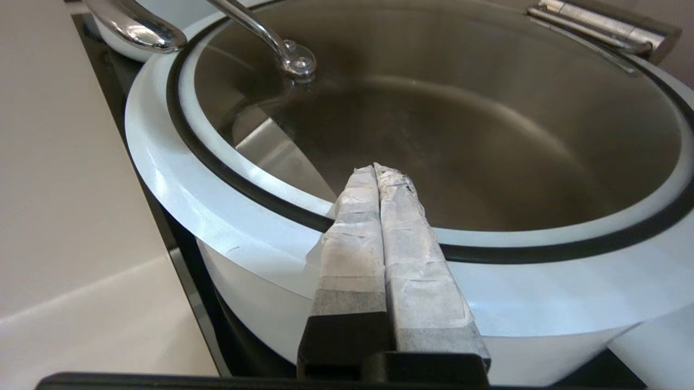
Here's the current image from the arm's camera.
Is the surface at [60, 325] farther from the camera than the surface at [74, 85]? -> No.
So how far away from us is the surface at [89, 342] in this picture (mm)? Roughly is fine. Number only. -> 193
Please tell me the depth of the surface at [126, 175] as seen from the camera. I need it in mm. Roughly is fine. Number only. -> 274
Pick the nearer of the surface at [103, 234] and the surface at [662, 51]. -> surface at [103, 234]
